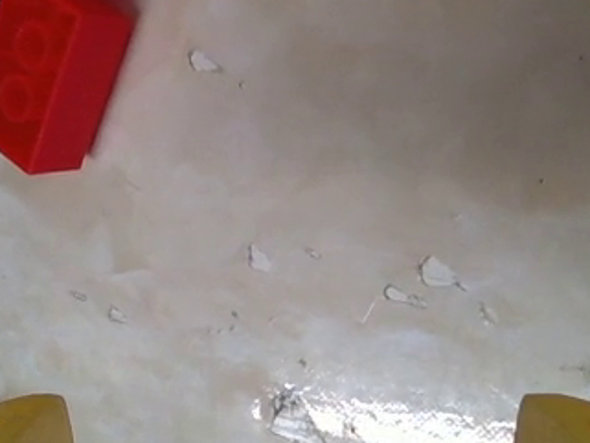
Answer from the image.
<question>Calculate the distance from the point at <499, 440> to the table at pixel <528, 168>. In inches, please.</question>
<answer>~2.4 in</answer>
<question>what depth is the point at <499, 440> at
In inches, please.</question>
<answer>~6.5 in</answer>
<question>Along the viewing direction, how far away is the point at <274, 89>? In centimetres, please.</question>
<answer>~18.0 cm</answer>
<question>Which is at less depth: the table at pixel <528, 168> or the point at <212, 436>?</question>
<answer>The table at pixel <528, 168></answer>
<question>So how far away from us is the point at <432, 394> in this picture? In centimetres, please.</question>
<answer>~17.2 cm</answer>
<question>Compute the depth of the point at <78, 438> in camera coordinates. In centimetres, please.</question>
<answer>~23.4 cm</answer>
